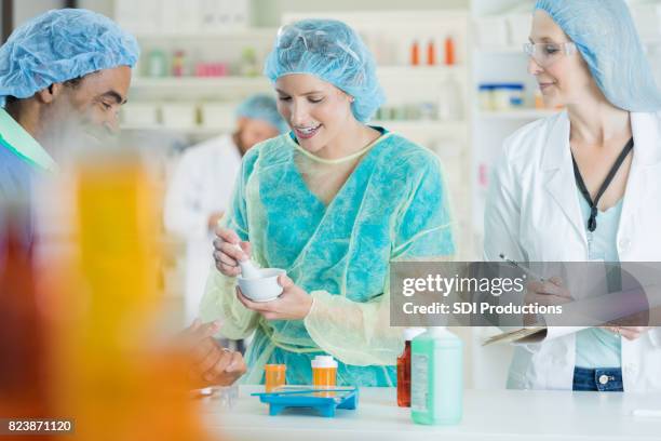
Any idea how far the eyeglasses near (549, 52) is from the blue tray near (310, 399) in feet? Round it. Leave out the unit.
4
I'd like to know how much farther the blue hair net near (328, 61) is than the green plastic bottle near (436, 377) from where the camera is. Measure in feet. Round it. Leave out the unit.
2
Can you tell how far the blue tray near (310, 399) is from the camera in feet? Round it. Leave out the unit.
8
